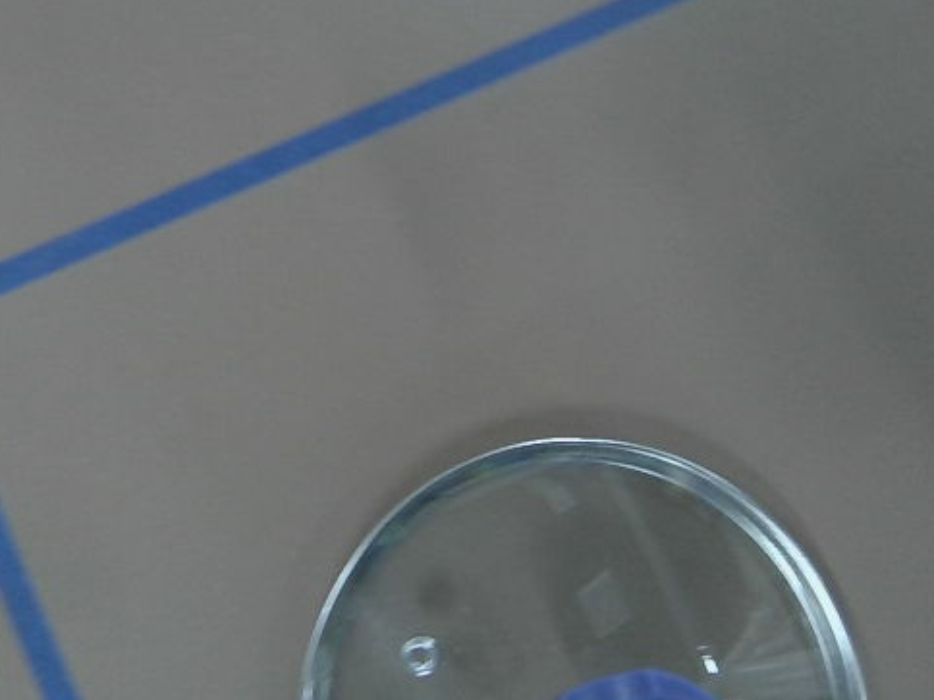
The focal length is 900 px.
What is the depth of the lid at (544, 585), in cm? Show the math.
True span ≈ 15.2 cm
Edges: (336, 585), (823, 585)
Span in pixels = 823 - 336 = 487 px
Distance = focal length · true span / span in pixels = 900 · 15.2 / 487 = 28.1 cm
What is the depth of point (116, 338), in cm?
28.9
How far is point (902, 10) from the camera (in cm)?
31.9
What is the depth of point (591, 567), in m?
0.281
